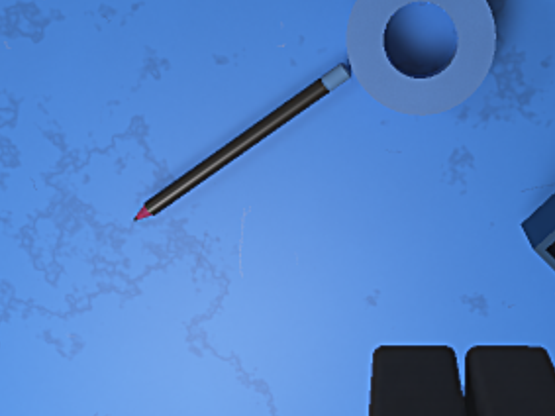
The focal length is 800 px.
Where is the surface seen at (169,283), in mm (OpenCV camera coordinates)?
(-52, 37, 405)

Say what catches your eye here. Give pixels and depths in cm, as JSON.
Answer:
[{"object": "pen", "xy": [246, 140], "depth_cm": 37.3}]

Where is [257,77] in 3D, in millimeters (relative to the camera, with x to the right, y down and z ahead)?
(-8, -59, 373)

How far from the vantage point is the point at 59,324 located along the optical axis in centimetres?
42.0

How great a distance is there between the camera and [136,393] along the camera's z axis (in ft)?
1.389

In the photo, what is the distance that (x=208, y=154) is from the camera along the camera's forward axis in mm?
386

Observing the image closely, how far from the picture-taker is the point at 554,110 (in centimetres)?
35.4

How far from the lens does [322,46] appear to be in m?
0.365

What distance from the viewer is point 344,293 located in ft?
1.286

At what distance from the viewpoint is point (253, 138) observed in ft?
1.221

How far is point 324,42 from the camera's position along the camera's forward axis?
0.364 m
